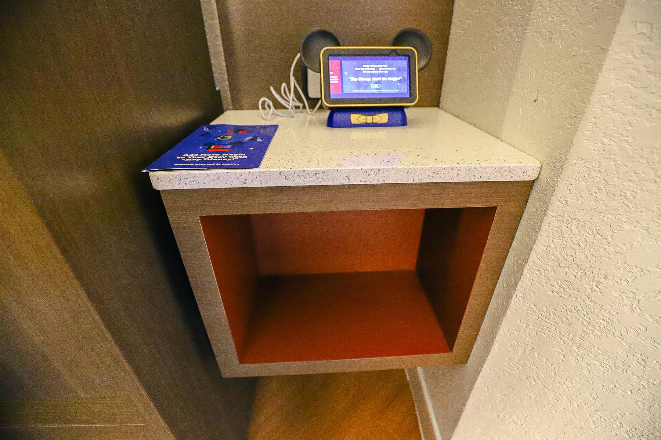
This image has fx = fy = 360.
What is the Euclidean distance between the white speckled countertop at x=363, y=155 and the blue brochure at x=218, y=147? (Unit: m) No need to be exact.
Approx. 0.16 m.
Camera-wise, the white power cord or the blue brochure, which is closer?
The blue brochure.
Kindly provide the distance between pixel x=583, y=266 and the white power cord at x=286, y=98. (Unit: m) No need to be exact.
Approx. 0.46 m.
